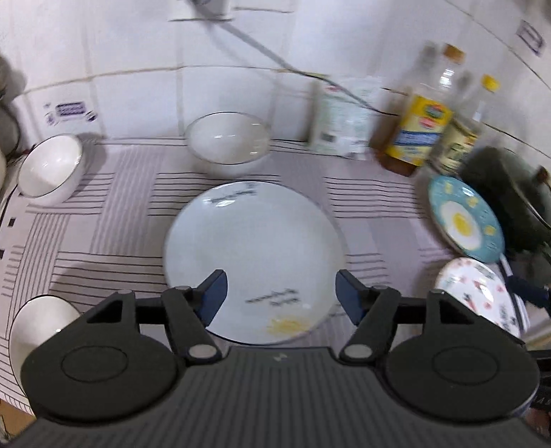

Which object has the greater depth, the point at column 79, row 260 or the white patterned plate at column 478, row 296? white patterned plate at column 478, row 296
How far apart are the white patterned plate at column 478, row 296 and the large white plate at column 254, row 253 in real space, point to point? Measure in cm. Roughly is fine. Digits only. 35
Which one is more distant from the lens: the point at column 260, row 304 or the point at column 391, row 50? point at column 391, row 50
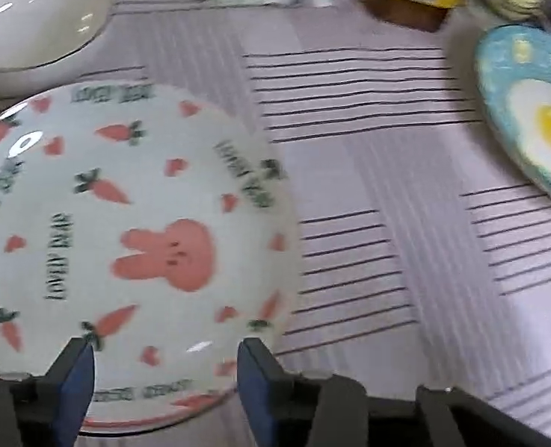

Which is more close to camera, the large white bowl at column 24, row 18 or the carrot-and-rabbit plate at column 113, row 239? carrot-and-rabbit plate
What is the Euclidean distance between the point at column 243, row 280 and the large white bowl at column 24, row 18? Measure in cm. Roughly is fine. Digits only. 23
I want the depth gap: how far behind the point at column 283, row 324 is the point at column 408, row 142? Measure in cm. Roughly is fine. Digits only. 12
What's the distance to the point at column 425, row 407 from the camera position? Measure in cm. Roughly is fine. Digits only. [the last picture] 9
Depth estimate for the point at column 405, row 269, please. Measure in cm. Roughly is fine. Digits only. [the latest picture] 34
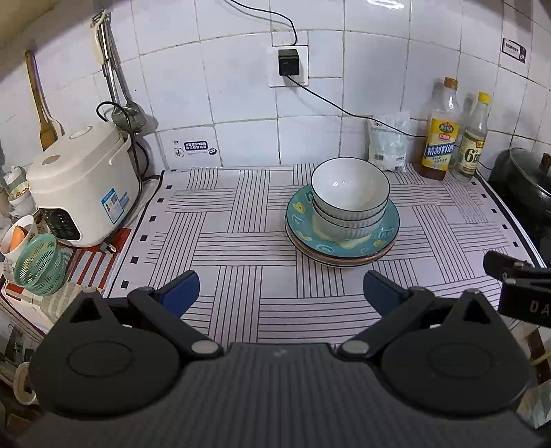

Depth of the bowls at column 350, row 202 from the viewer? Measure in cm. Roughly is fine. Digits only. 38
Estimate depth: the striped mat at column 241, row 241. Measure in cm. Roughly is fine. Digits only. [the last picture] 45
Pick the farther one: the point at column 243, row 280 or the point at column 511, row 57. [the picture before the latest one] point at column 511, row 57
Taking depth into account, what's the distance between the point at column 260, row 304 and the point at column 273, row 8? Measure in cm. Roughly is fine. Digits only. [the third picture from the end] 36
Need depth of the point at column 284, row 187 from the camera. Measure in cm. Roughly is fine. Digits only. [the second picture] 30
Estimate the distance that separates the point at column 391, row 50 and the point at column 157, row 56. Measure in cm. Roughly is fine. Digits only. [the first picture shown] 35
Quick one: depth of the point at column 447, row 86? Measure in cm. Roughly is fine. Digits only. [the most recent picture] 43
